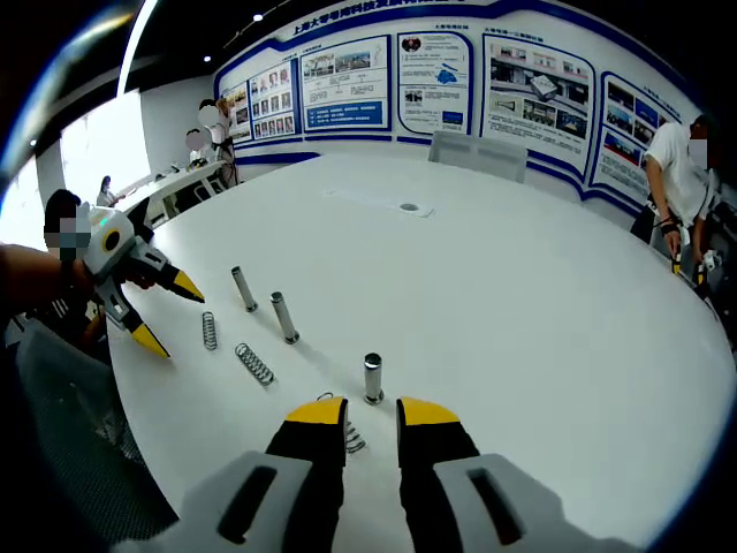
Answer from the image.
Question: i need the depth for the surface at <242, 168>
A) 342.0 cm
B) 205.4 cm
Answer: A

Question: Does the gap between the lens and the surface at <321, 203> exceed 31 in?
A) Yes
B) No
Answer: B

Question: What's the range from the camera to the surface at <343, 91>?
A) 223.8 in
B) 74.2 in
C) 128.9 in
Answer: B

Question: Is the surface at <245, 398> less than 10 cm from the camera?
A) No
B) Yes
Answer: A

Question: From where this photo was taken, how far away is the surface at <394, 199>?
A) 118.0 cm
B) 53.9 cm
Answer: B

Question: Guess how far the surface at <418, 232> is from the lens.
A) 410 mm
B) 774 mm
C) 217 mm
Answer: A

